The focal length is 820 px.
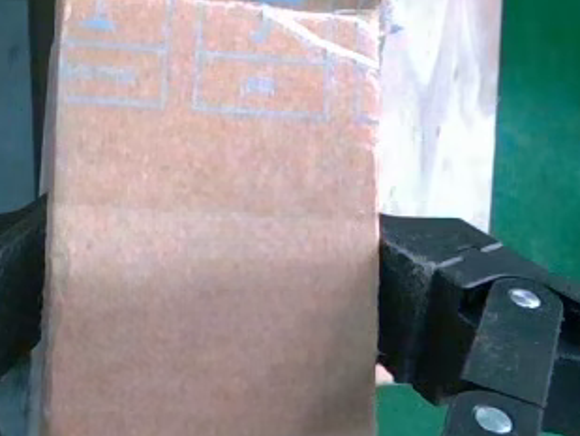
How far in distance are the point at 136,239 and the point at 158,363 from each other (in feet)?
0.06

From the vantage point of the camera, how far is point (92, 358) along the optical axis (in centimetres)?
12.3

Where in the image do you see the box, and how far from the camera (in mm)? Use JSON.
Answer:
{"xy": [220, 66], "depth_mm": 124}

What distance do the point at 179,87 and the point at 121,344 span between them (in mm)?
40

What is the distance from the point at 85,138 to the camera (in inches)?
4.70

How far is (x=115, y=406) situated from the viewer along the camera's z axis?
0.12 m

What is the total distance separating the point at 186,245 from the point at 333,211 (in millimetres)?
24

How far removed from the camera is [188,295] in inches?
4.97

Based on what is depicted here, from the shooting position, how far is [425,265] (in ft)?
0.42

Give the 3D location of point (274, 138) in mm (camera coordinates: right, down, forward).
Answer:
(-3, -12, 127)

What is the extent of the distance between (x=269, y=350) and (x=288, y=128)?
3.5cm

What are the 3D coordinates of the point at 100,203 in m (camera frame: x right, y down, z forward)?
(-0.029, -0.002, 0.121)

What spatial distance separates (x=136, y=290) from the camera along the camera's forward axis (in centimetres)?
12.4

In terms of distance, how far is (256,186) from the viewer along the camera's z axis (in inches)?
5.01

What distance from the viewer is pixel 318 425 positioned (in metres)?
0.13
